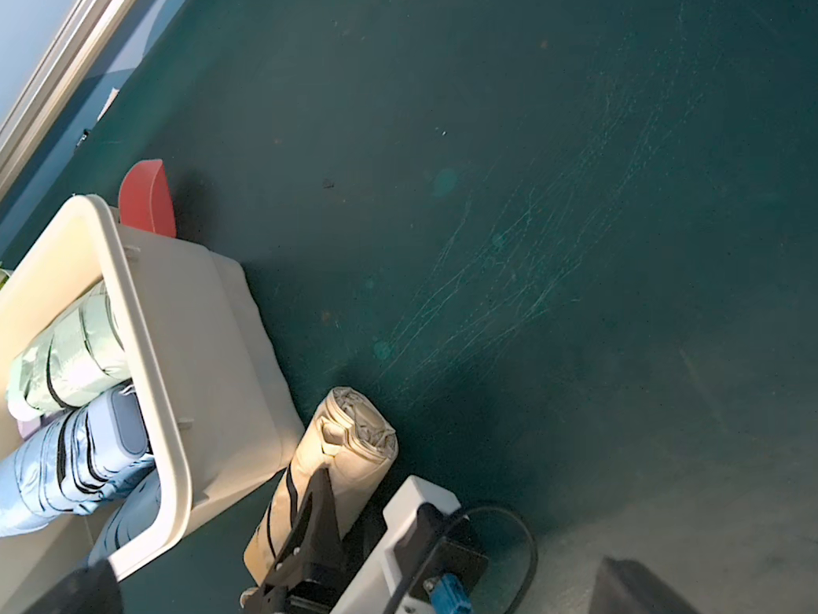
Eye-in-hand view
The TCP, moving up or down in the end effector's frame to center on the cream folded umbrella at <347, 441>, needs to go 135 mm down.
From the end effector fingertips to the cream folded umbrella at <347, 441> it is 248 mm.
